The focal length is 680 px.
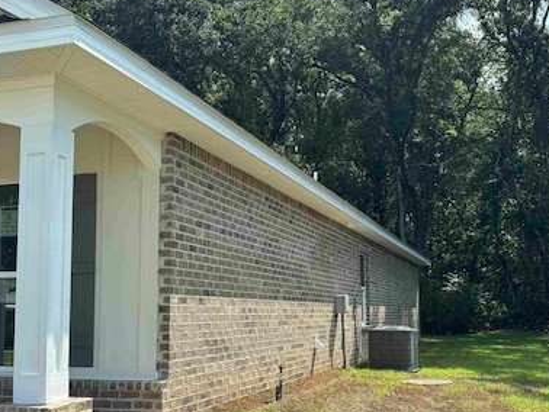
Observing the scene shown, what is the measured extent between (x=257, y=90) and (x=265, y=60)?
7.54 feet

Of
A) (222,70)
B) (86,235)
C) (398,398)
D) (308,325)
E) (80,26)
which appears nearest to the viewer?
(80,26)

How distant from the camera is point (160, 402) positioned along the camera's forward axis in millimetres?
6365

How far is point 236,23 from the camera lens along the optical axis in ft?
85.4

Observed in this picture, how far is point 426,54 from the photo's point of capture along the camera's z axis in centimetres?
2719

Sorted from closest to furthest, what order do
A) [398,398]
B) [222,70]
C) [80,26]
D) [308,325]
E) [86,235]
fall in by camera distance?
[80,26]
[86,235]
[398,398]
[308,325]
[222,70]

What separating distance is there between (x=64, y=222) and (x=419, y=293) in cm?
2208

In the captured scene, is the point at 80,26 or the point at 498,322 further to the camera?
the point at 498,322

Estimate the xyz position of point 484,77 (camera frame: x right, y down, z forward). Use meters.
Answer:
(9.65, -5.89, 31.11)

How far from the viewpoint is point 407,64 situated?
27.0 m

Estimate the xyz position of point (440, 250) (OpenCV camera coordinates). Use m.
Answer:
(8.68, 2.32, 35.03)

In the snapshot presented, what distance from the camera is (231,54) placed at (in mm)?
25886

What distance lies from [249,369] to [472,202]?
24.8m

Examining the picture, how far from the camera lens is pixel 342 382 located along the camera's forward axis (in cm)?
1017

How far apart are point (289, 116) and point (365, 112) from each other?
345 centimetres

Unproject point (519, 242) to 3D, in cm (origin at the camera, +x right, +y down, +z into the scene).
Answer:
(1185, 180, 3241)

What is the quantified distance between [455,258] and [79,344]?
30.3 metres

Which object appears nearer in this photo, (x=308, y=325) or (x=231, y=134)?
(x=231, y=134)

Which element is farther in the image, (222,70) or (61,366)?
(222,70)

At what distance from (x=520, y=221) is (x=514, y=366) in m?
17.1

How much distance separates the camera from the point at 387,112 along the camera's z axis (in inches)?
1061

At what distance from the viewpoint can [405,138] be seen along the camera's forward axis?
27459 mm

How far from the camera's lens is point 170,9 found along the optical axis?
2457 centimetres
